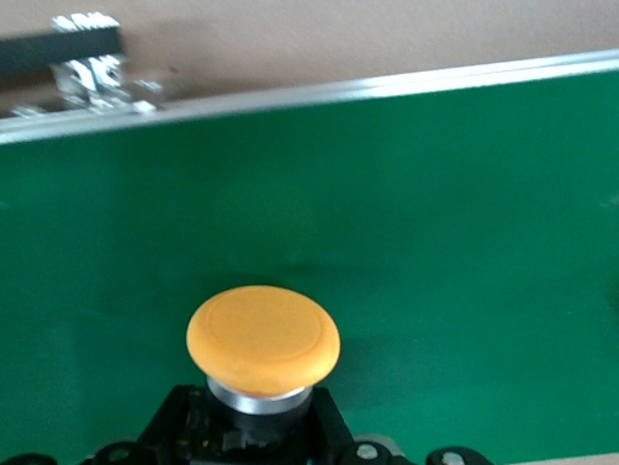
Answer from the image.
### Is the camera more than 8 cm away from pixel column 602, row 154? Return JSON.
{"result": true}

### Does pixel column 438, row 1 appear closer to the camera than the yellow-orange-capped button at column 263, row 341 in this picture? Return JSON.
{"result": false}

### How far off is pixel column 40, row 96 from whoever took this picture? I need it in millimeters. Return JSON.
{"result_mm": 144}

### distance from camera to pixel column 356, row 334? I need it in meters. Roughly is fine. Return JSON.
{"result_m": 0.16}

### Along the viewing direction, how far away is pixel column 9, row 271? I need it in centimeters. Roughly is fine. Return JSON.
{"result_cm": 14}

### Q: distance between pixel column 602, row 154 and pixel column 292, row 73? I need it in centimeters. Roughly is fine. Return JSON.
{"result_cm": 11}

